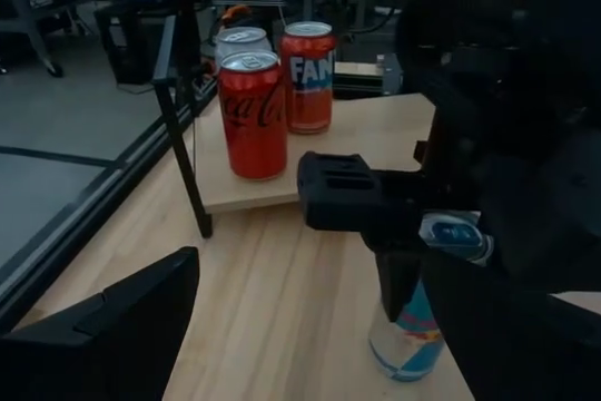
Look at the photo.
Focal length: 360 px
1. i need the depth for the red cola can at <250, 72>
1. 31.9 cm 2. 52.8 cm
1
2. i need the depth for the blue can at <406, 343>
1. 24.2 cm 2. 38.7 cm 3. 9.4 cm 4. 15.1 cm
1
3. i need the depth for the silver can at <238, 39>
1. 23.8 cm 2. 38.7 cm 3. 14.7 cm
2
4. How wide does the hand have to open to take the red cola can at <250, 72>?
1. 5.8 cm 2. 3.4 cm
1
5. How long is the red cola can at <250, 72>, as best you can tell?
1. 12.6 cm 2. 26.7 cm
1
